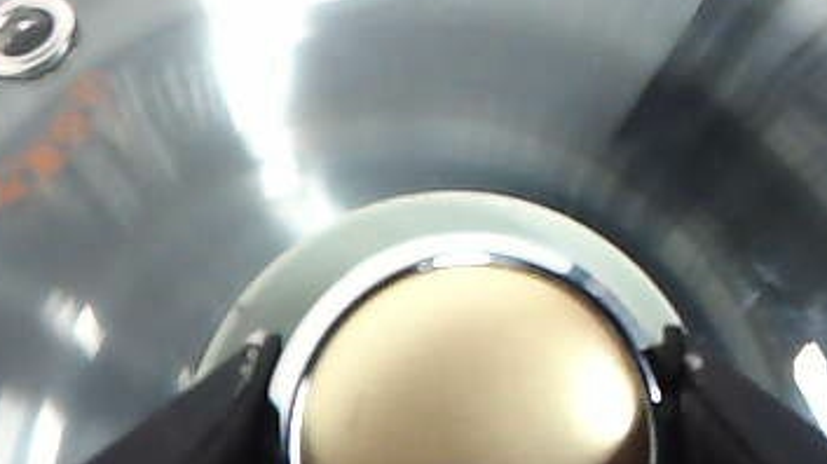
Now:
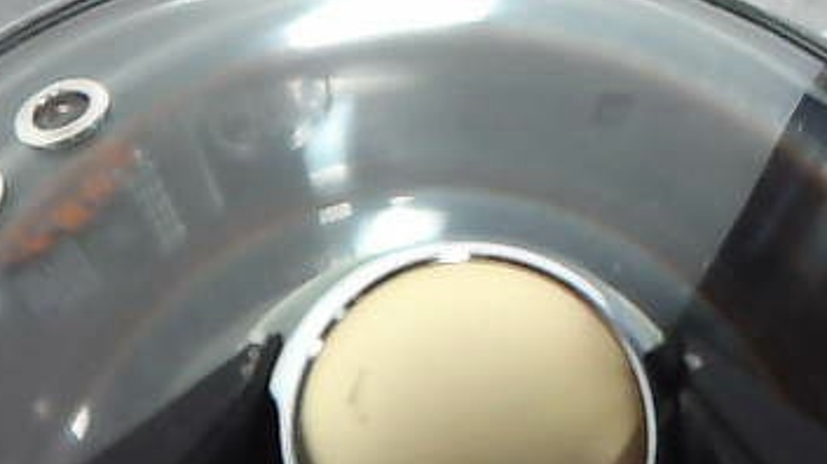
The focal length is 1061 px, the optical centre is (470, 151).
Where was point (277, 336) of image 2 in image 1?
on the gripper
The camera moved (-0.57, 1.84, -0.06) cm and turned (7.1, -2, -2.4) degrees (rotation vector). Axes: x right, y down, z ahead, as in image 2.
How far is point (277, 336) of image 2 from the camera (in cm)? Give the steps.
Match in image 1: it moves with the camera, so can't triangulate
Depth by eye ≈ 13.1 cm
